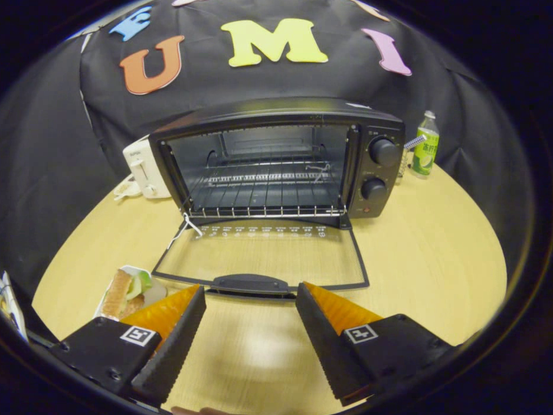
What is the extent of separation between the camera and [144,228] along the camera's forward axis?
323mm

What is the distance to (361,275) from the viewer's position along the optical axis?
225mm

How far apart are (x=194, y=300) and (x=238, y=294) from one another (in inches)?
4.54

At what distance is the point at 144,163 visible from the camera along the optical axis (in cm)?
31.6

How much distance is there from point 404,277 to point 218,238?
0.302 meters

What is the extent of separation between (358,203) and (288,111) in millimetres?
173

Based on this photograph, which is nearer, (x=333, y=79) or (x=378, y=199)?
(x=378, y=199)

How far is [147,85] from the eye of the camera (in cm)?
45.0

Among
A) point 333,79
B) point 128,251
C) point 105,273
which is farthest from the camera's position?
point 333,79

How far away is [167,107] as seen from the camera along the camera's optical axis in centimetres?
52.6

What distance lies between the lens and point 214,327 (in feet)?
0.552

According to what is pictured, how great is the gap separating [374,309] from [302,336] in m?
0.097

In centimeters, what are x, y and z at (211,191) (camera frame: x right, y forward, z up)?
(-12.5, 35.4, 3.6)

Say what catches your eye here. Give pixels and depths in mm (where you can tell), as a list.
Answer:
- white plate (156, 293): 175 mm
- white string (190, 224)
- handle (251, 284)
- wire rack (264, 199)

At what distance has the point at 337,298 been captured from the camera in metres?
0.111

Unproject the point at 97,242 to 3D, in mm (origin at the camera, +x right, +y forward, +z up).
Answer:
(-396, 272, -90)

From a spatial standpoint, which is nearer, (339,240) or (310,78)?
(339,240)

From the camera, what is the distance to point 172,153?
0.230 metres
